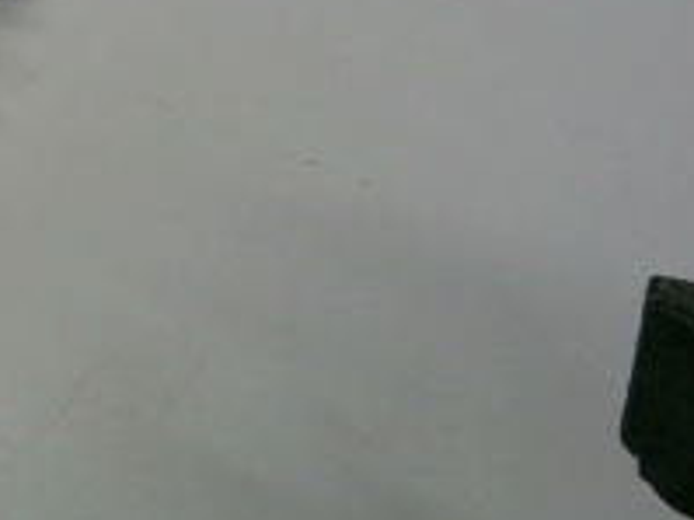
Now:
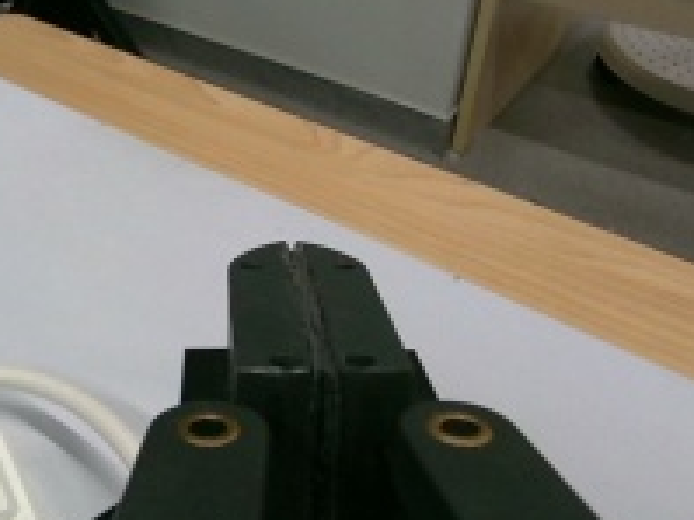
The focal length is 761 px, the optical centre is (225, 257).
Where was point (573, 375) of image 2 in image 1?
out of view
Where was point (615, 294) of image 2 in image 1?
out of view
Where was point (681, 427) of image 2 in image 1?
out of view
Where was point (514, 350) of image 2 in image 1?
out of view
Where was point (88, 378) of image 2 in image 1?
out of view
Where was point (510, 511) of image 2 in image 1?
on the gripper
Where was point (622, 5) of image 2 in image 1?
out of view
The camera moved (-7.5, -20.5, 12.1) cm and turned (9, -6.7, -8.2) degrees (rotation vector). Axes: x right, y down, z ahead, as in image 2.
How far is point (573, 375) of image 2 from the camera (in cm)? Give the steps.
Same point in image 1: out of view, so can't triangulate
Estimated depth ≈ 27.0 cm
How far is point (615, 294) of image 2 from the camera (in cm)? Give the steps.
Same point in image 1: out of view, so can't triangulate
Estimated depth ≈ 32.9 cm
